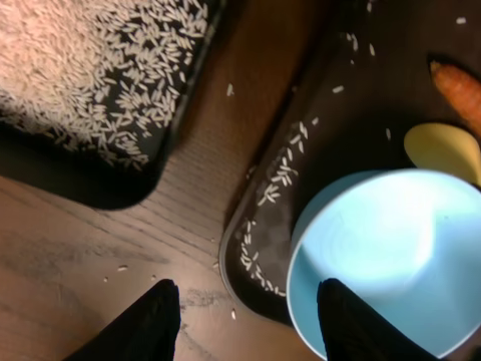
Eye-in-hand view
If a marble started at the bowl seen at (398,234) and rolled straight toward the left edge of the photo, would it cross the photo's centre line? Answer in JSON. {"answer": "yes"}
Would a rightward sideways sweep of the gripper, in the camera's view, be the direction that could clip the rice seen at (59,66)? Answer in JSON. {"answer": "no"}
